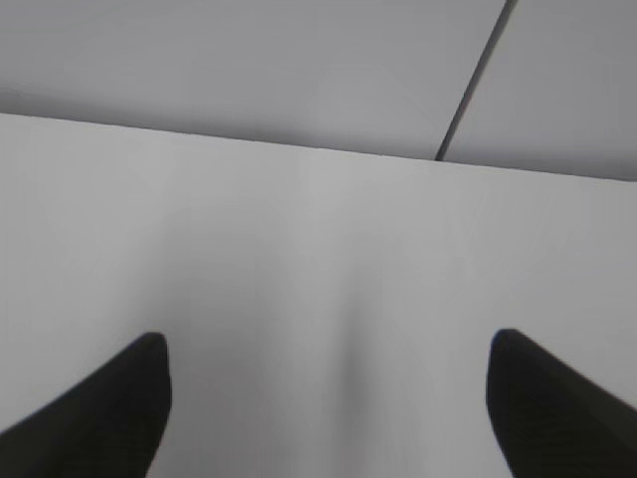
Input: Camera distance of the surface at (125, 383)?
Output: 9.6 centimetres
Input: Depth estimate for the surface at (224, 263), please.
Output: 29.6 centimetres
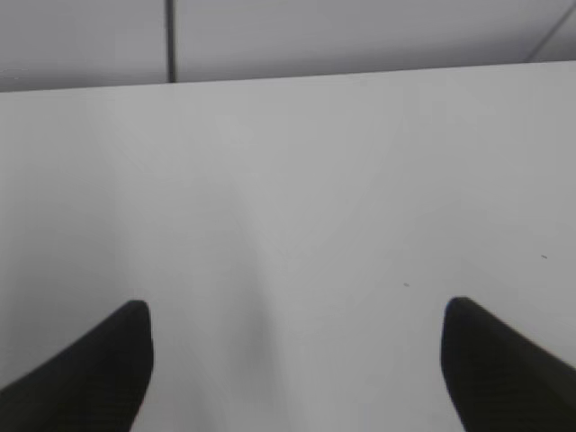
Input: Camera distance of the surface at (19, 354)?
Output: 22.3 centimetres
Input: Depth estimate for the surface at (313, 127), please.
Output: 34.5 centimetres
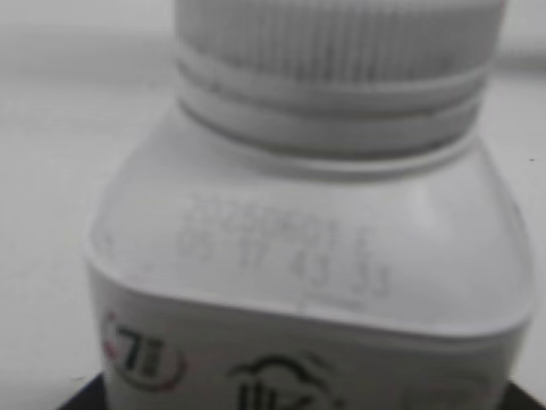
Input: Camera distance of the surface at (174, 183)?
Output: 25.5 centimetres
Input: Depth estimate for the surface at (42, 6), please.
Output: 48.0 centimetres
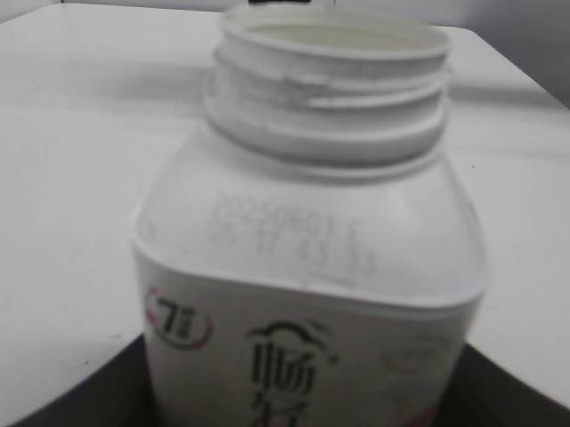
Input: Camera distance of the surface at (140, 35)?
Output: 50.7 centimetres
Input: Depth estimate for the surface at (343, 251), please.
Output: 20.9 centimetres
